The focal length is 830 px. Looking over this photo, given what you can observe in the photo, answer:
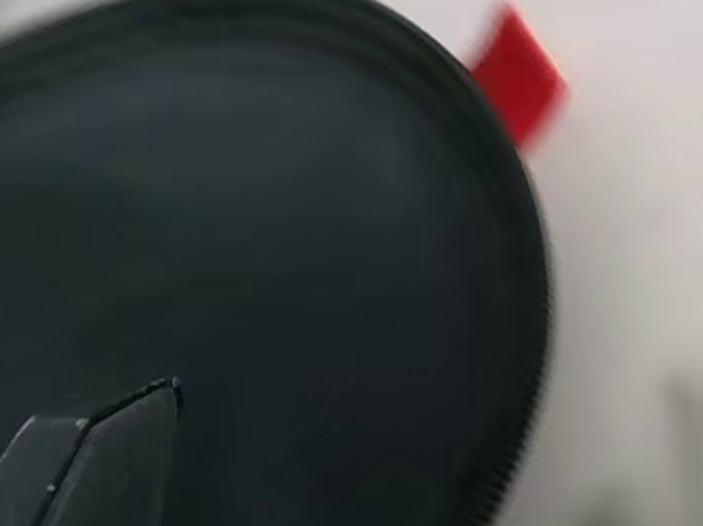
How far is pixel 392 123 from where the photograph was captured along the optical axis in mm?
156

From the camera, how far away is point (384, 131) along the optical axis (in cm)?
15.6

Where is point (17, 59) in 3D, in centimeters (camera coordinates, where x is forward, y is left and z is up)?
(19.3, 7.4, 4.5)

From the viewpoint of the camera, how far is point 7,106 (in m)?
0.187

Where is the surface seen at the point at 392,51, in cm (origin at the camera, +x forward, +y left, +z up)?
(16.4, -0.8, 4.0)

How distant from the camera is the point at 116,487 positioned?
0.081 metres

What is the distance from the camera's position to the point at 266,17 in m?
0.182

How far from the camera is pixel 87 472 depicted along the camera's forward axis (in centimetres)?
7.4

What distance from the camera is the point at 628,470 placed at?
12.0cm

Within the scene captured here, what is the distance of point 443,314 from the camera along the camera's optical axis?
5.11 inches

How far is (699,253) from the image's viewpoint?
0.459 feet

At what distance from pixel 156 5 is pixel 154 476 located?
12.9 centimetres

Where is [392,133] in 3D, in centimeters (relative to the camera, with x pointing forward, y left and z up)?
(15.5, -0.8, 2.4)

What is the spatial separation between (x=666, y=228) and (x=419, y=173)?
0.044 meters
